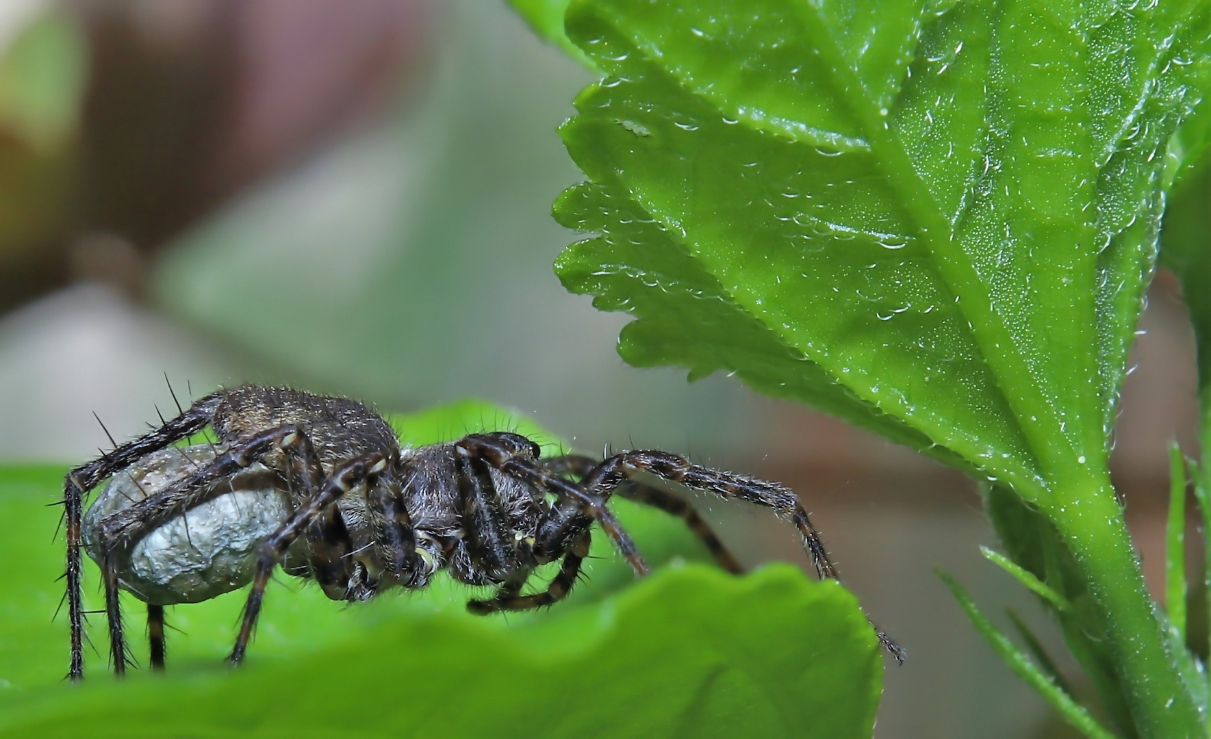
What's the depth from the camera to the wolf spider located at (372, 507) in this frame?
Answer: 1.1 inches
